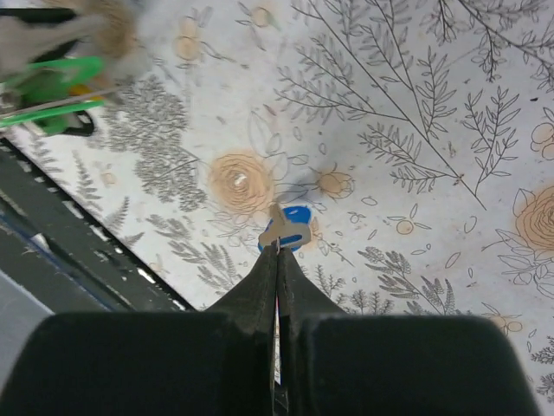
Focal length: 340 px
For this image, determine the depth of the spot at (212, 59). (in inches) 7 inches
Looking at this photo, is the spot at (390, 110) farther from the camera than the spot at (434, 262)? (Y/N) N
Where along the depth axis is the spot at (505, 327), counting from the camera? (in inches) 8 inches
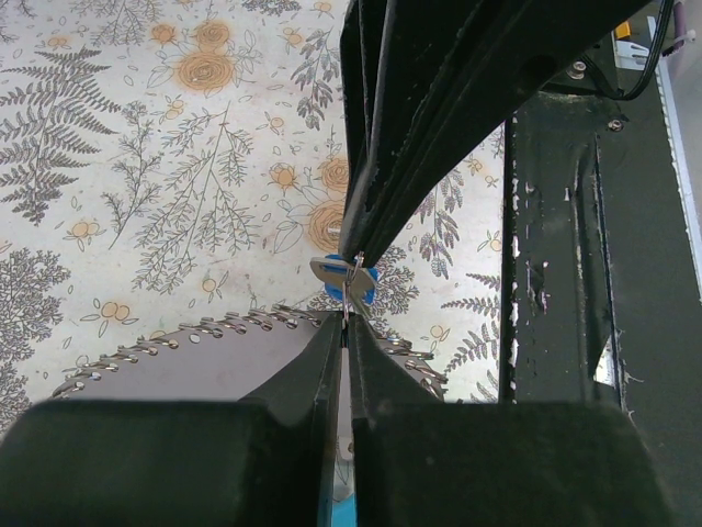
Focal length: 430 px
For this image, determine the depth of the spot at (246, 19). (in inches) 14 inches
Looking at this photo, is the spot at (219, 92) farther from the camera than the spot at (388, 113)? (Y/N) Y
Where along the depth axis is the spot at (51, 290), counting from the camera? (in inches) 10 inches
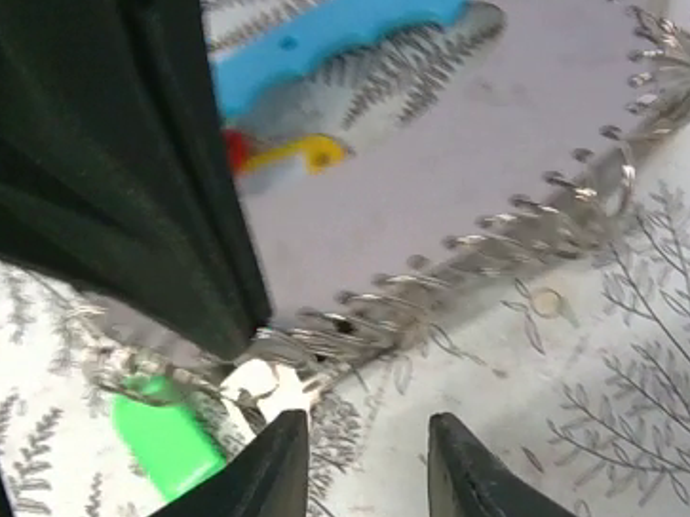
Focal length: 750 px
For this image, determine the depth of the spot at (478, 57). (in inches) 9 inches
Looking at this photo, is the spot at (614, 438) farther from the camera than the spot at (405, 76)? (Y/N) N
Where along the depth axis is the spot at (582, 6), counting from the camera? (in inches) 9 inches
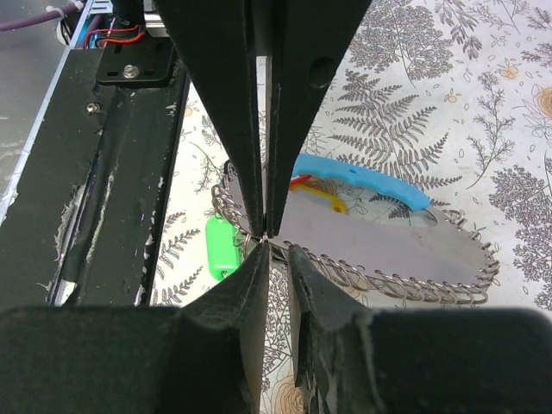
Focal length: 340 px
For this image, determine the depth of the spot at (464, 191). (in inches) 10 inches
Looking at this photo, is the spot at (59, 342) farther from the camera than the spot at (258, 258)? (Y/N) N
Where along the depth axis is the spot at (269, 225), counting from the camera? (in inches) 6 inches
